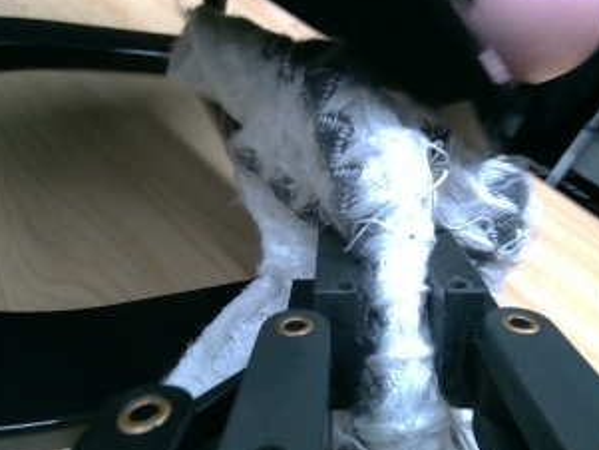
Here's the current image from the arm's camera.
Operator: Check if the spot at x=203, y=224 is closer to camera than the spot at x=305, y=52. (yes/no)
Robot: no
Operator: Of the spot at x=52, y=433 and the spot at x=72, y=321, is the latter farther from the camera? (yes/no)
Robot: yes
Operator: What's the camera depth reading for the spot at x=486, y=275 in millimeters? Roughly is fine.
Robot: 103 millimeters
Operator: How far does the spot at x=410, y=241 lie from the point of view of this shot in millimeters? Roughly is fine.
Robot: 82 millimeters
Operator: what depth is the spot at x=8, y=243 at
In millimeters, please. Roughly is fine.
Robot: 174 millimeters
